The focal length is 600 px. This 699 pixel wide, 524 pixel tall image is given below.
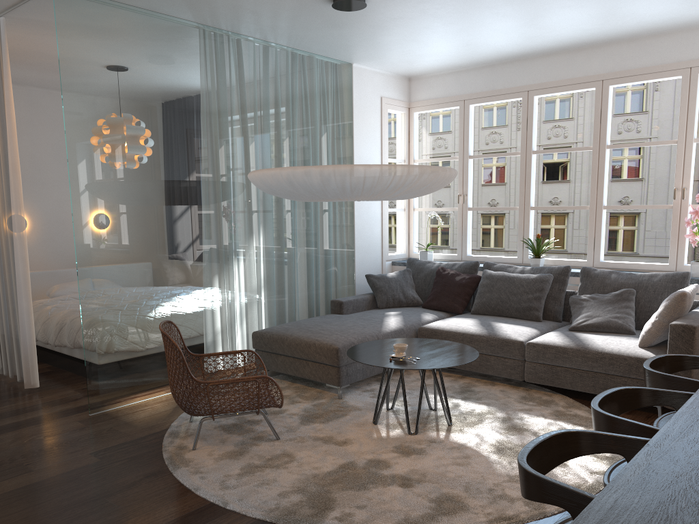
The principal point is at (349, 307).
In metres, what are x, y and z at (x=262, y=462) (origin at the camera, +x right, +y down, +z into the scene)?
(-0.48, 0.86, 3.34)

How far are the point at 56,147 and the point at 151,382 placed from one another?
13.0 feet

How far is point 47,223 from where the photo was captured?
7027mm

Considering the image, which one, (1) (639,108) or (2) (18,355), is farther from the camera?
(1) (639,108)

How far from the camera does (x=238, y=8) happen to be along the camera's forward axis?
4.23 m

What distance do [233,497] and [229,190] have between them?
276cm

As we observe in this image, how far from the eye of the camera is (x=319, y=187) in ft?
12.2

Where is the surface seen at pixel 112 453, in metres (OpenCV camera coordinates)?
(-1.38, 0.85, 3.52)

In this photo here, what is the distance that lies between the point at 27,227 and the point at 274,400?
4.83m

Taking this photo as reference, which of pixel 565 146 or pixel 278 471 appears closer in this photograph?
pixel 278 471

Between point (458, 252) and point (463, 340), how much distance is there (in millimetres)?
1895

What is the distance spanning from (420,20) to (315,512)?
144 inches

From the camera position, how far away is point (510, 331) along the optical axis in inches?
186

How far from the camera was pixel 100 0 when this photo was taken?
3974mm

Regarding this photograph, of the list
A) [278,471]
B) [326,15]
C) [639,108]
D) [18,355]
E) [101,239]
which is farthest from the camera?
[639,108]

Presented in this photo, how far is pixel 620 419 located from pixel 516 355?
2.47 meters

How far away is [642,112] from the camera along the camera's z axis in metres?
54.2

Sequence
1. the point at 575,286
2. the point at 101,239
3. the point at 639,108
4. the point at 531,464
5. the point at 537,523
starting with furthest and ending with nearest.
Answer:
the point at 639,108 → the point at 575,286 → the point at 101,239 → the point at 537,523 → the point at 531,464

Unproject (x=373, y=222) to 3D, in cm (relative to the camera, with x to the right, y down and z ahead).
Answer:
(25, -89, 636)

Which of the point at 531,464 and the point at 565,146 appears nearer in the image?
the point at 531,464

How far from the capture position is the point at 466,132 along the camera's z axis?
6.22m

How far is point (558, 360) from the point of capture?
169 inches

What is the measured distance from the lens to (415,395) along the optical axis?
14.8 feet
